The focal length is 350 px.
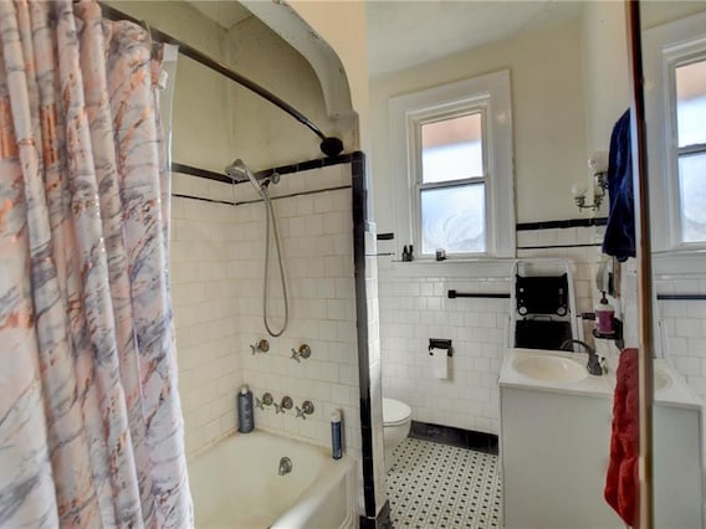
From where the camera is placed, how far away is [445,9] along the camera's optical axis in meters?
2.07

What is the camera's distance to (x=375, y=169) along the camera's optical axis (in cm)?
284

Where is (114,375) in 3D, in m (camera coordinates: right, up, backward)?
(-0.44, -0.20, -0.62)

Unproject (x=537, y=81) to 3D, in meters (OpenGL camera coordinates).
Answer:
(1.21, 1.21, -2.35)

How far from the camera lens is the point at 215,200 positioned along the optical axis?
5.98 ft

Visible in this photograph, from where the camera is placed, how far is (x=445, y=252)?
2648mm

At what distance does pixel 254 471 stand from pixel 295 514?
631mm

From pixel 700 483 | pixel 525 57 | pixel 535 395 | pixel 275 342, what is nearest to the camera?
pixel 700 483

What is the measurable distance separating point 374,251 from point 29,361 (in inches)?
54.0

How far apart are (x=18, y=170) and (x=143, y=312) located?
12.6 inches

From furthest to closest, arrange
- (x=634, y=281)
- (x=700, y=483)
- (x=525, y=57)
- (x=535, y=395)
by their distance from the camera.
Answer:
(x=525, y=57), (x=535, y=395), (x=634, y=281), (x=700, y=483)

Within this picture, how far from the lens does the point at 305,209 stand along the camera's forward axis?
1731mm

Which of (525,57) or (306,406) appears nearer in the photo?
(306,406)

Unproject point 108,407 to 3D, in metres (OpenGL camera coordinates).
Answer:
(-0.45, -0.26, -0.62)

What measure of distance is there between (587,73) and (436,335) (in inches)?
75.0

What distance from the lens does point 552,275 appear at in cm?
229

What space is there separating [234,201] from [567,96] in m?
2.18

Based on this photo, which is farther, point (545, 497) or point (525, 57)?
point (525, 57)

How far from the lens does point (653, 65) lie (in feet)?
2.47

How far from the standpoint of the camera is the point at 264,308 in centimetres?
184

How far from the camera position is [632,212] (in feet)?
3.68

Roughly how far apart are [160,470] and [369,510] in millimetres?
1246
